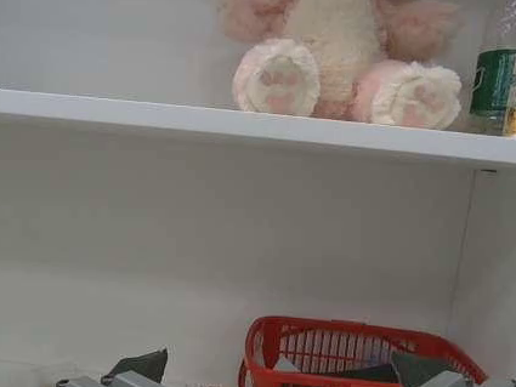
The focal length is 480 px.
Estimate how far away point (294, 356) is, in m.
0.618
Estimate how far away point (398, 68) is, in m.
0.396
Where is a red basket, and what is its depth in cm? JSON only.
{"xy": [321, 347], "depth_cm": 62.1}
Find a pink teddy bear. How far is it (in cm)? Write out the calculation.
Location: (340, 28)
Edges: (244, 42), (447, 42)
Size in pixels = 447 - 244 = 203 px
True size ≈ 20.1 cm
Distance from the camera = focal length · true size / size in pixels = 480 · 20.1 / 203 = 47.5 cm
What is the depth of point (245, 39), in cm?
48.6
